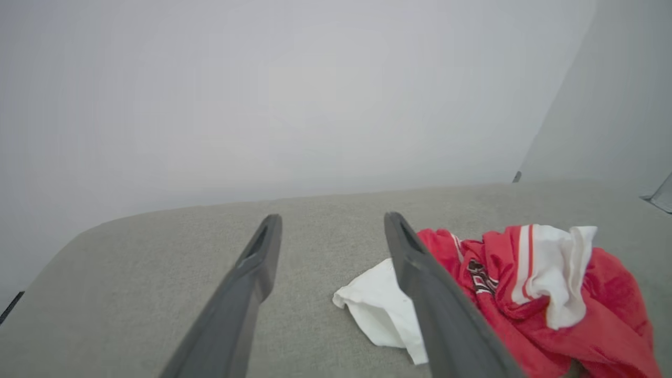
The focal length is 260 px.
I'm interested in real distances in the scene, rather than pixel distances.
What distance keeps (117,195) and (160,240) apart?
0.248m

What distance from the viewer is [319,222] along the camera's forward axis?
382 mm

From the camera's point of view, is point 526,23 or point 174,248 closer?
point 174,248

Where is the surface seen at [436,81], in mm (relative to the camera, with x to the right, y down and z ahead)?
(214, -213, 541)

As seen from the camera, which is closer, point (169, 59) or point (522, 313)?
point (522, 313)

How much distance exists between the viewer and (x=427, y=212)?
40.8 centimetres

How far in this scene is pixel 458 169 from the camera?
696 millimetres

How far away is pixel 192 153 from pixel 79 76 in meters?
0.201

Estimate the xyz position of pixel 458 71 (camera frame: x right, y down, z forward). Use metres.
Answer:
(0.263, -0.235, 0.543)

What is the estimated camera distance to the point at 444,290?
6.6cm

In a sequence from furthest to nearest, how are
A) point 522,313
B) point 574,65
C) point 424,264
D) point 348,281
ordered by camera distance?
point 574,65 > point 348,281 > point 522,313 > point 424,264

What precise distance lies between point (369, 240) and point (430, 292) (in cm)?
28.8

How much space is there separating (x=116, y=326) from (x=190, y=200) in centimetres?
32.5

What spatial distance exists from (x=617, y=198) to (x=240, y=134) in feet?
2.516

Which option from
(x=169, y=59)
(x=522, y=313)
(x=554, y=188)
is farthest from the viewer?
(x=554, y=188)

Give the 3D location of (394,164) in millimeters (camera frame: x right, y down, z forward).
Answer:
(145, -43, 629)

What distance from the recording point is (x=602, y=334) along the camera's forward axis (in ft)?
0.641

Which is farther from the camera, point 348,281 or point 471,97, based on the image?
point 471,97

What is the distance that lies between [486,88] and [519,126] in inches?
7.06

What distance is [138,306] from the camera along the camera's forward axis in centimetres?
26.7

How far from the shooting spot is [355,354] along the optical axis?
229 millimetres

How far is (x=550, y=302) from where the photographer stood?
0.695 ft

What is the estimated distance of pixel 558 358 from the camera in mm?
208
